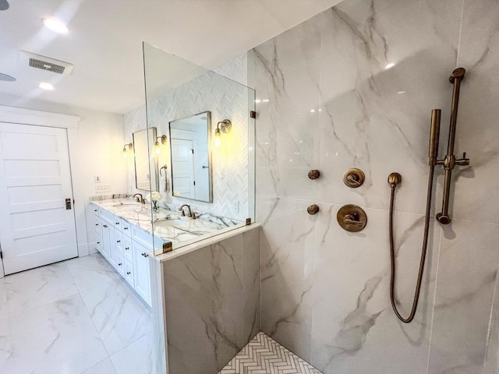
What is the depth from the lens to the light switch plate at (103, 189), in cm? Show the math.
Opposite edges: (94, 189), (110, 188)
Physical size across the view ≈ 29.3 cm
Size in pixels = √((110 - 94)² + (189 - 188)²) = 16 px
Focal length ≈ 200 px
Distance = focal length · physical size / size in pixels = 200 · 29.3 / 16 = 366.2 cm
